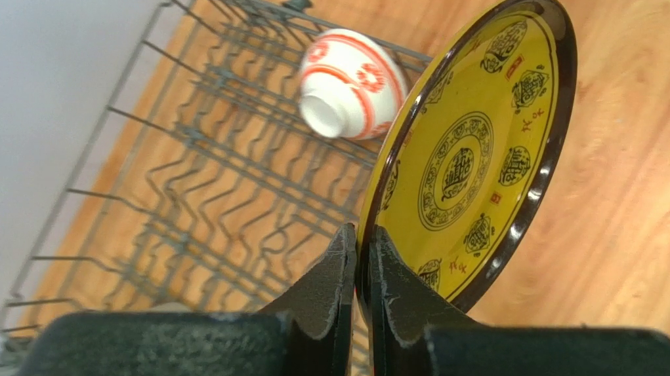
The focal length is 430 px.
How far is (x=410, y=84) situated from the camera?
1.497 ft

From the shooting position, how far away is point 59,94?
20.29 inches

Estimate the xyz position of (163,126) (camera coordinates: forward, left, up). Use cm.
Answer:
(57.1, 22.2, 8.1)

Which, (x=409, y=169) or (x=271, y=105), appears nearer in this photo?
(x=409, y=169)

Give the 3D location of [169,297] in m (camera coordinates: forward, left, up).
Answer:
(0.526, 0.197, -0.132)

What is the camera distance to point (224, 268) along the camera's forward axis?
1.662ft

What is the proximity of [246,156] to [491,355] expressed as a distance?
0.505 meters

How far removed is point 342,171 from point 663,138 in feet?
1.016

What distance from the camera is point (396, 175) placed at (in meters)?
0.152

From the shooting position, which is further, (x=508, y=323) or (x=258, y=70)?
(x=258, y=70)

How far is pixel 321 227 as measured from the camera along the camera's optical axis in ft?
1.542

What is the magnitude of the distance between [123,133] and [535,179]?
554 millimetres

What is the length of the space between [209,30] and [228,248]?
0.289 m

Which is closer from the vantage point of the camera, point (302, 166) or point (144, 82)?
point (302, 166)

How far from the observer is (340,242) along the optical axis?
0.122m

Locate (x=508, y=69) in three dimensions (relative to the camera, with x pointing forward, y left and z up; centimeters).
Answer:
(17.4, -7.3, 5.0)

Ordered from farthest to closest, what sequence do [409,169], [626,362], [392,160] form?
[409,169]
[392,160]
[626,362]

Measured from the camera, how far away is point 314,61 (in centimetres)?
38.6

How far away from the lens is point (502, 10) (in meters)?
0.140

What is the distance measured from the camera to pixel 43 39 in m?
0.475

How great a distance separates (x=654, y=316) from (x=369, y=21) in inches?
16.21

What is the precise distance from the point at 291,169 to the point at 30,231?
35.5cm

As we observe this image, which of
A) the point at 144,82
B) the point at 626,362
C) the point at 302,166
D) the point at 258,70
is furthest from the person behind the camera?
the point at 144,82
